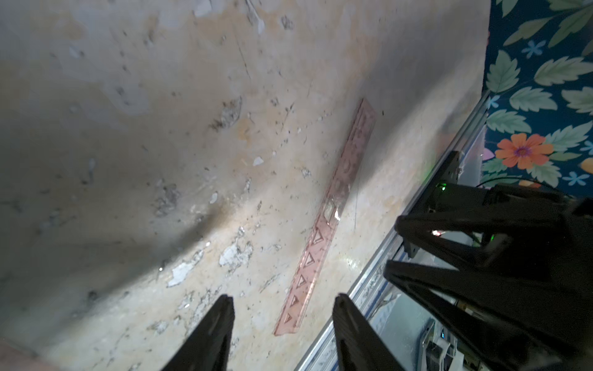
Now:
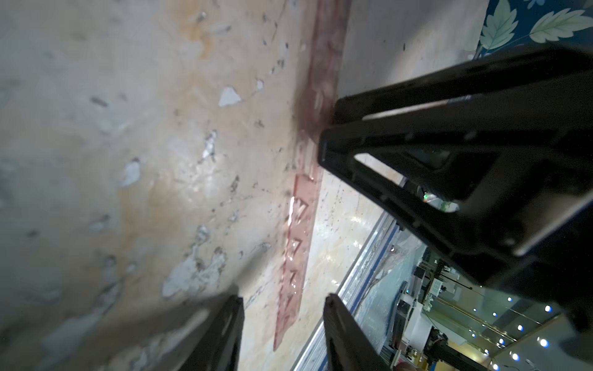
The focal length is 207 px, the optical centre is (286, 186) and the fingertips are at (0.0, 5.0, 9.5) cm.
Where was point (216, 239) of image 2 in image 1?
[248, 236]
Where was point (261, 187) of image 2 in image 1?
[275, 208]
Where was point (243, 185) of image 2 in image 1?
[264, 206]
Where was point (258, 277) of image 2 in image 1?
[272, 267]
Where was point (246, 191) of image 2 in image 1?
[265, 210]
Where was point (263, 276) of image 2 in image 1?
[275, 268]
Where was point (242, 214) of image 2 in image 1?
[263, 223]
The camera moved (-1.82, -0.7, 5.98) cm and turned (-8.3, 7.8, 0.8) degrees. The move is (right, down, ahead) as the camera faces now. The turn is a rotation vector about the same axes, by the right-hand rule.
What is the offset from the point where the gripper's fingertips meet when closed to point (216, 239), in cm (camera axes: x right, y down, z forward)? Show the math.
Same point in image 1: (248, 236)
Lens distortion: small
Corrected for the turn = (248, 236) rotated by (8.3, -7.8, -0.8) degrees = (220, 207)
Shift in y = 207 - 239 = -32 px
Pixels from centre = 207 - 186 = 21 px
Depth = (focal length * move down - pixels from centre * move ahead) / shift = (207 * (-0.7) - 21 * 5.98) / (-32) = (-144.9 - 125.58) / (-32) = -270.48 / (-32) = 8.5 cm
Right of the camera ~ -2.8 cm
Down from the camera ~ 2.0 cm
Offset = (right, down, depth) - fingertips = (-2.8, 2.0, 8.5) - (0.0, 5.0, 9.5) = (-2.8, -3.0, -1.0) cm
Between the fingers? no
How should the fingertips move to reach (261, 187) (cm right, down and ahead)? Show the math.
Same point in image 1: (275, 208)
Lens distortion: small, but non-square pixels can throw off triangulation
Depth by eye ~ 8.8 cm
Right of the camera = (x - centre x) * depth / focal length = (261 - 286) * 8.8 / 207 = -1.1 cm
Down from the camera = (y - centre y) * depth / focal length = (187 - 186) * 8.8 / 207 = 0.0 cm
Offset = (right, down, depth) - fingertips = (-1.1, 0.0, 8.8) - (0.0, 5.0, 9.5) = (-1.1, -5.0, -0.7) cm
Between the fingers? no
